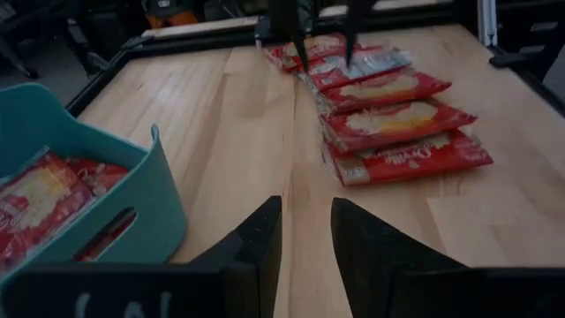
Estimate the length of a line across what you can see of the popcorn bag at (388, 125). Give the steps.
Physical span: about 16.6 cm
Edge pixels: (325, 135), (466, 114)
Apparent span = sqrt((466 - 325)^2 + (135 - 114)^2) = 143 px
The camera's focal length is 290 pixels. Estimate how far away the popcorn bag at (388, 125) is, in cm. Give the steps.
Depth = focal length * physical span / apparent span = 290 * 16.6 / 143 = 33.7 cm
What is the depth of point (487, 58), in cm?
45.8
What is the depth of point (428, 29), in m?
0.56
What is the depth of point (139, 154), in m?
0.28
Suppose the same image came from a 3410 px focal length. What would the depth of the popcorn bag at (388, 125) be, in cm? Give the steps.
Depth = focal length * physical span / apparent span = 3410 * 16.6 / 143 = 395.8 cm
